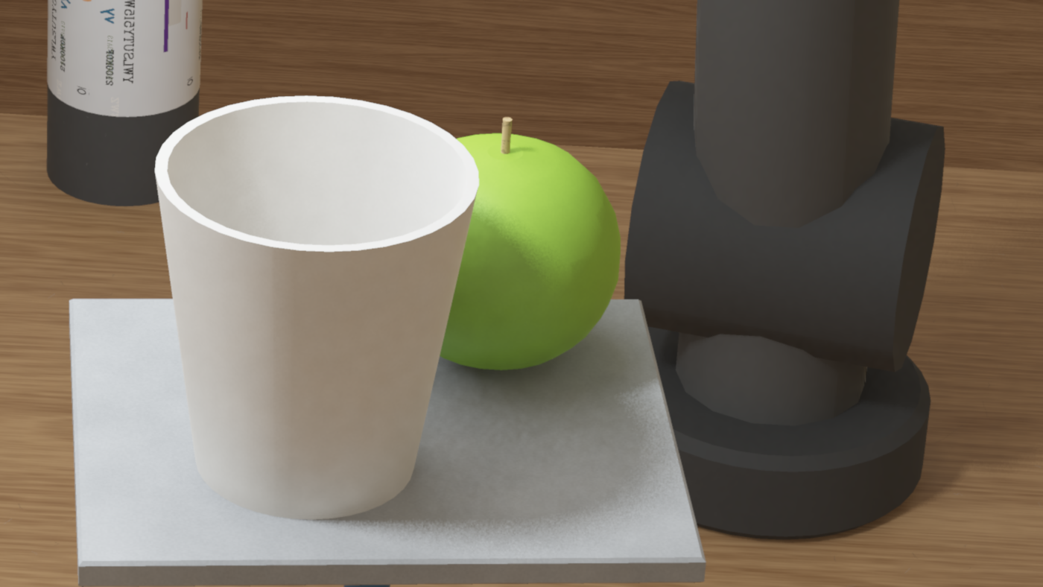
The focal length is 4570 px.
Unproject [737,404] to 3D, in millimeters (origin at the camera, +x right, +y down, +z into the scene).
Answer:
(76, 39, 1620)

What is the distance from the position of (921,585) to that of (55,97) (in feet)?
1.366

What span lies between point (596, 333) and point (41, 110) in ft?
6.237

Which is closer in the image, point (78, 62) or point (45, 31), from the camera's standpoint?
point (78, 62)

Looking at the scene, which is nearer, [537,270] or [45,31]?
[537,270]

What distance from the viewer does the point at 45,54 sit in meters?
3.231

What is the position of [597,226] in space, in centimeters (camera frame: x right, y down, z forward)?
(2.1, -1.8, 125.0)

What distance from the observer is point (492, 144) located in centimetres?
125.7

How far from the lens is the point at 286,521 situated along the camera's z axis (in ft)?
3.939

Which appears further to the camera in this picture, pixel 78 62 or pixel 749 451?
pixel 78 62

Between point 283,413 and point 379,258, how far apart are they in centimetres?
5.5

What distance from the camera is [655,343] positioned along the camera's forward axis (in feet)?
5.462

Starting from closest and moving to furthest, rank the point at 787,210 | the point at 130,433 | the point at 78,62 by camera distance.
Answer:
the point at 130,433, the point at 787,210, the point at 78,62

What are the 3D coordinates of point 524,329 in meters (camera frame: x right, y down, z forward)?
(0.001, 0.010, 1.244)

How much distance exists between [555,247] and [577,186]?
0.070ft

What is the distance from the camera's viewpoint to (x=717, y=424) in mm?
1618

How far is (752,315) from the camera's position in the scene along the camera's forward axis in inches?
62.65

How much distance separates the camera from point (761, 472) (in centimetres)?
160.1

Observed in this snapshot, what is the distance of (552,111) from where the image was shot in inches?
126.10

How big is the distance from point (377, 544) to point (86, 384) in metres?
0.109

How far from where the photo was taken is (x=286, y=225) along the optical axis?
4.030 ft

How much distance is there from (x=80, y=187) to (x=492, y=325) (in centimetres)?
58.5

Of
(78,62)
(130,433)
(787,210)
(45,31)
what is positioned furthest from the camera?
(45,31)
